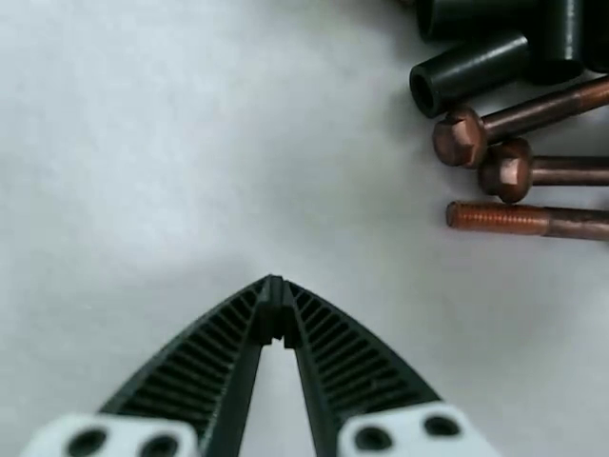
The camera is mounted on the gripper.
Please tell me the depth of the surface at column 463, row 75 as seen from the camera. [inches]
5.5 inches
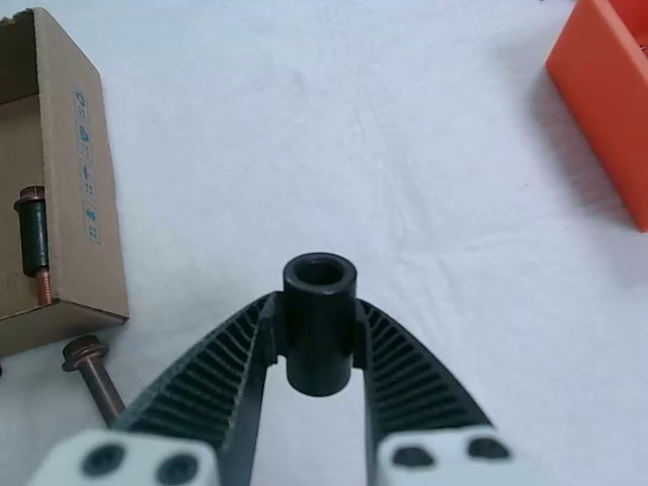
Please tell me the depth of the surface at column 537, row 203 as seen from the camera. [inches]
8.6 inches
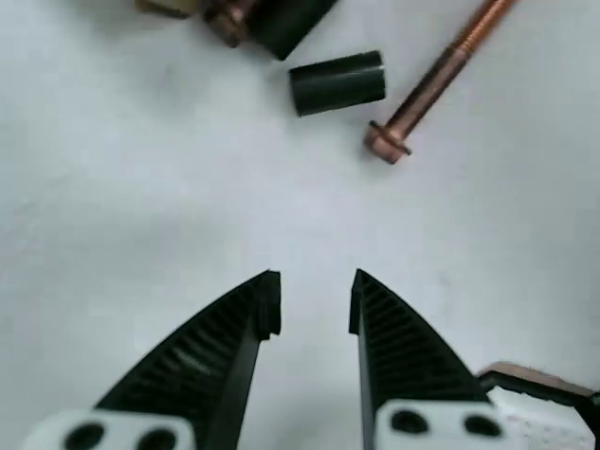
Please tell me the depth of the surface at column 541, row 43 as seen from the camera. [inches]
6.5 inches
